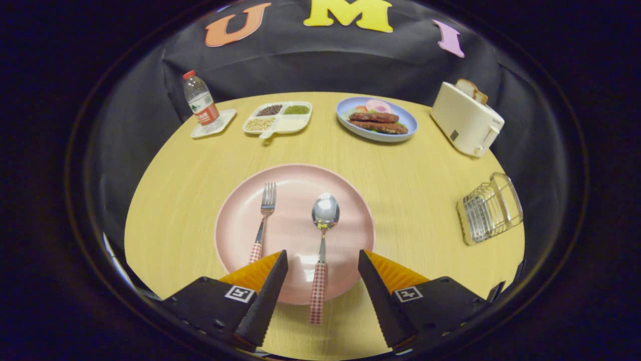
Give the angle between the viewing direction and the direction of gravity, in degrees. 35 degrees
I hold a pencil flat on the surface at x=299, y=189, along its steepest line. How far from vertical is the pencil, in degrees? 85 degrees
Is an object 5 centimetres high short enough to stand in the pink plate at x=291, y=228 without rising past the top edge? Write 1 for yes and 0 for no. 0
